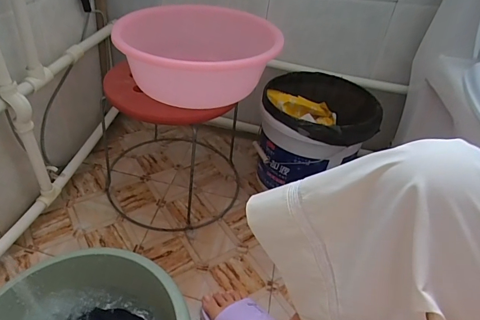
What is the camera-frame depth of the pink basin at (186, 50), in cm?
71.2
